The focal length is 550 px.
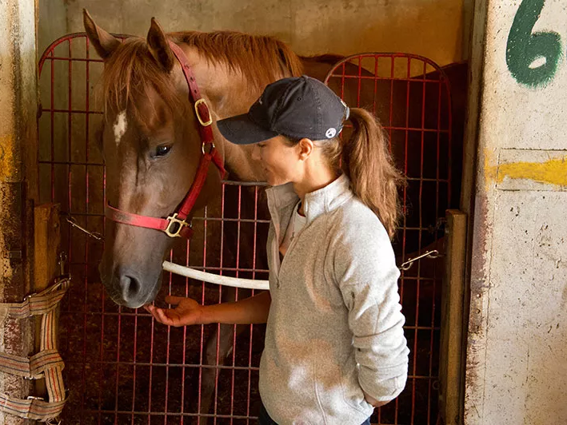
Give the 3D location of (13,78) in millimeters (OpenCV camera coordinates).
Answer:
(-1133, -561, 2311)

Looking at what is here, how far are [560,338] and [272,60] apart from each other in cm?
173

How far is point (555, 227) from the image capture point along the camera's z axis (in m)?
2.30

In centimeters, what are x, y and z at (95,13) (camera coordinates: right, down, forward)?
(-167, -176, 489)

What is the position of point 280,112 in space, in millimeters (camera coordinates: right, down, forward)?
(-8, -248, 1369)

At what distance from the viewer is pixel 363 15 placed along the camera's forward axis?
488cm

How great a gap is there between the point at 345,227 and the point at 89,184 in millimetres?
4209

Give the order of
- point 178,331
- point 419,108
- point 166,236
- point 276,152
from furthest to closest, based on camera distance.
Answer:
point 178,331 > point 419,108 > point 166,236 > point 276,152

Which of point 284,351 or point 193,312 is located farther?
point 193,312

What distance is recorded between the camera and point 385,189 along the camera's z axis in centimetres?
151

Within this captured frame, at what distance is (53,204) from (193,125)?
831mm

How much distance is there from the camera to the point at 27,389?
252 cm

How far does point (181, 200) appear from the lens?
86.5 inches

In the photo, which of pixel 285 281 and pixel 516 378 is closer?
pixel 285 281

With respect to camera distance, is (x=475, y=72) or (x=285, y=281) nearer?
(x=285, y=281)

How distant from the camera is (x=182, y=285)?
5.17 m

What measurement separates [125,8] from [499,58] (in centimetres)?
370

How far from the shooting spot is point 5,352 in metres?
2.45

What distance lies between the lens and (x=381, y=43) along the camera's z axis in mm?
4898

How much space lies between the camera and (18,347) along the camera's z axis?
2.46 metres

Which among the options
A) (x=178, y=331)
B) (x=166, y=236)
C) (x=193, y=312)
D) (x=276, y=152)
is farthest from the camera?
(x=178, y=331)

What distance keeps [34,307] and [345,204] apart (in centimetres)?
169

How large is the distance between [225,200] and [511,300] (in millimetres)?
1651
